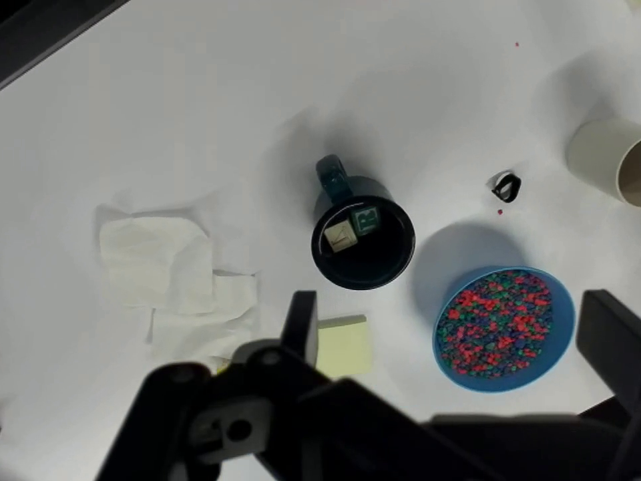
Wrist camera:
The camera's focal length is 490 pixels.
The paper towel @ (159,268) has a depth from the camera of 59 centimeters.
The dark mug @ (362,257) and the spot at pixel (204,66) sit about 25 centimeters from each other.
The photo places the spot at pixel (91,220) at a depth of 57 centimeters.
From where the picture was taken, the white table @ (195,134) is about 53 centimeters away.
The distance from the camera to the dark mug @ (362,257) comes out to 52 centimeters.
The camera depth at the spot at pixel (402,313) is 63 centimeters.
